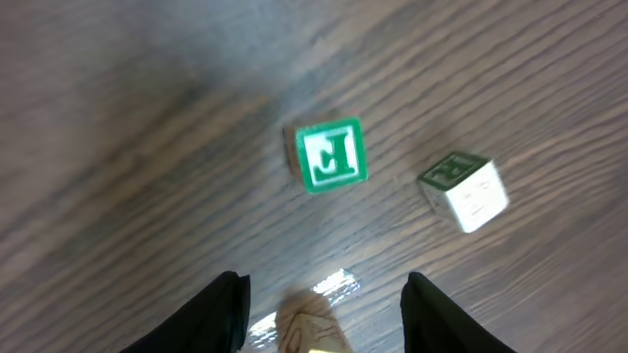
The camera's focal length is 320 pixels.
Operator: To widen the gap between the white-sided cube @ (463, 188) and the blurred pale cube @ (309, 327), which way in the picture should the white-sided cube @ (463, 188) be slid, left or right?
a. left b. right
Robot: b. right
Operator: Would the centre of the photo get closer to the white-sided cube @ (463, 188) if the white-sided cube @ (463, 188) were nudged slightly leftward?
a. no b. yes
Robot: b. yes
